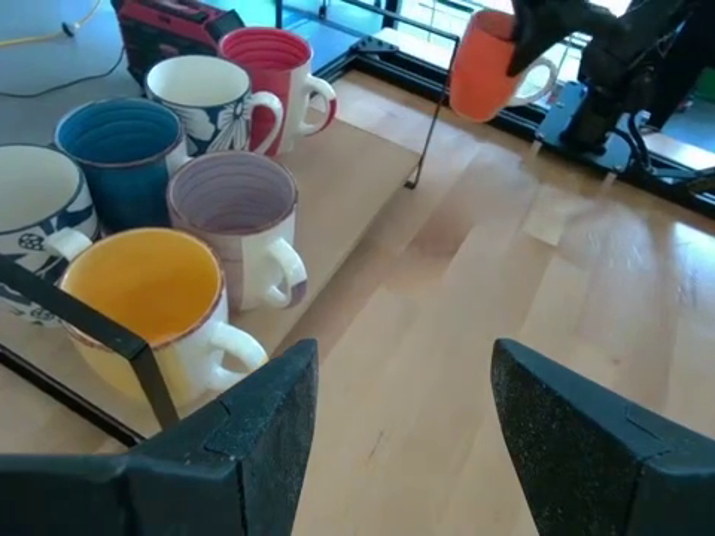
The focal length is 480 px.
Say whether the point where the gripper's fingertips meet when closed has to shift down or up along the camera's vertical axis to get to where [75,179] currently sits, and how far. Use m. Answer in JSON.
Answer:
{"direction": "up", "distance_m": 0.077}

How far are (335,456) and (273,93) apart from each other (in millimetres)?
322

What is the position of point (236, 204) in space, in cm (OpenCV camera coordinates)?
(-8.9, -4.6, 35.4)

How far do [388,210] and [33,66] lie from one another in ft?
7.70

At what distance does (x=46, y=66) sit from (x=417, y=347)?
2476 mm

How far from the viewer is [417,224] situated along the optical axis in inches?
21.65

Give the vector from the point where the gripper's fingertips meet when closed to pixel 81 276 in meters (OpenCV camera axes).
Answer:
(-0.167, -0.016, 0.163)

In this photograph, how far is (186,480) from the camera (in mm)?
44

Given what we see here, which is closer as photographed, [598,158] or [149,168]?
[149,168]

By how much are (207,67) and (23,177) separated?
0.18 meters

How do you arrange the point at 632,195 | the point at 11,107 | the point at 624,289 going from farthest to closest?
the point at 11,107 → the point at 632,195 → the point at 624,289

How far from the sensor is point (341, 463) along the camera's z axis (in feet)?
1.19

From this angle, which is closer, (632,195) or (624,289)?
(624,289)

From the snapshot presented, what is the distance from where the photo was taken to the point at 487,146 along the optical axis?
67.6 cm

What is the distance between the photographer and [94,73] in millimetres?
2183

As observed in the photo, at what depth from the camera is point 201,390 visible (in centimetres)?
32.2

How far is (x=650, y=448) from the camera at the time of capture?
0.06 m

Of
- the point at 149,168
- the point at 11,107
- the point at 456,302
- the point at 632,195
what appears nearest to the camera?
the point at 149,168

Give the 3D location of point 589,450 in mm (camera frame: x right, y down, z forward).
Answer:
(33, 26, 68)

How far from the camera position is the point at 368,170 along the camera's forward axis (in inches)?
20.88

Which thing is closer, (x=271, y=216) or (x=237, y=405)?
(x=237, y=405)

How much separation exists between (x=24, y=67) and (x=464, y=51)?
7.750 ft

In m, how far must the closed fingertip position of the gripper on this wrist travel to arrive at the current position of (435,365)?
0.33

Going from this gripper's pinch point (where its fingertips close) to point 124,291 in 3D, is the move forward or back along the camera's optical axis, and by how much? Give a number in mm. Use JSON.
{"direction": "forward", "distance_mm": 189}

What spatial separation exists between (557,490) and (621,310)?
1.622ft

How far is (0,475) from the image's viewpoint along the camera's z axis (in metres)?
0.04

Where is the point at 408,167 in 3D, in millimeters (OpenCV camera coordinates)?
(58, -113, 545)
